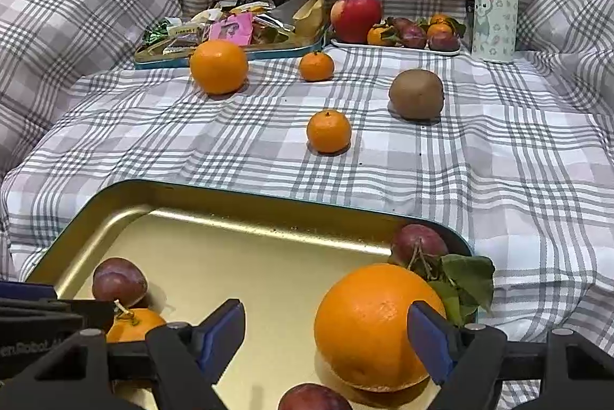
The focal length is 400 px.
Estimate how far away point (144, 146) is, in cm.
38.1
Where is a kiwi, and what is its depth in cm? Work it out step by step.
Pixel: (416, 94)
Opposite edges: (388, 91), (444, 100)
Apparent size = √((444 - 388)² + (100 - 91)²) = 57 px
Real size ≈ 5.5 cm
Distance from the camera = focal length × real size / apparent size = 400 × 5.5 / 57 = 38.6 cm
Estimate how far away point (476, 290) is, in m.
0.206
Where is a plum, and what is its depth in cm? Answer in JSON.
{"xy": [415, 238], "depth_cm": 26.3}
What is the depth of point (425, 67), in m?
0.471
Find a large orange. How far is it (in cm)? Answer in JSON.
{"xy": [374, 325], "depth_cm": 18.2}
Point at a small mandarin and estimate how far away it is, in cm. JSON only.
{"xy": [136, 323], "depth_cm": 20.6}
